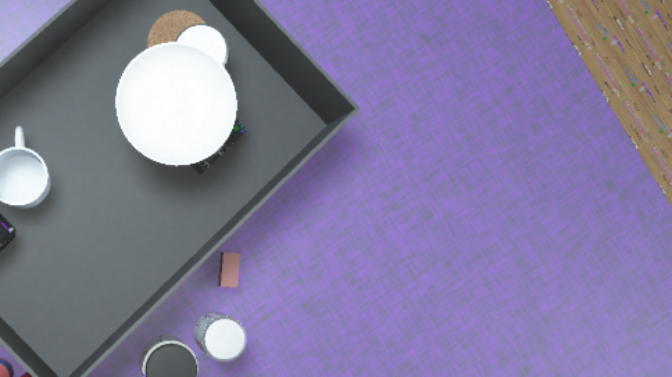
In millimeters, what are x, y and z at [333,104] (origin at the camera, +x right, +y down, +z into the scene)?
(-3, -130, 1401)

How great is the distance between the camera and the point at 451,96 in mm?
1568

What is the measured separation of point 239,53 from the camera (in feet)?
4.843

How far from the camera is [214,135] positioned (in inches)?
52.58

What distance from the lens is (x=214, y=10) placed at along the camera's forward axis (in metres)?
1.471

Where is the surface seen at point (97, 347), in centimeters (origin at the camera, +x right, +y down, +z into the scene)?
(-36.9, 24.8, 138.0)

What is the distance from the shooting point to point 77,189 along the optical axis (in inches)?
54.77

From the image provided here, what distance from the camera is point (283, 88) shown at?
4.890 feet

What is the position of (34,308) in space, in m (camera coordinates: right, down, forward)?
(-0.465, 0.187, 1.360)

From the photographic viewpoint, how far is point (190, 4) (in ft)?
4.796

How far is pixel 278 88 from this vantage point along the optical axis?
1.488m

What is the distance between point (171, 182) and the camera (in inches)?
56.32

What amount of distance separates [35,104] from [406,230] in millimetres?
638
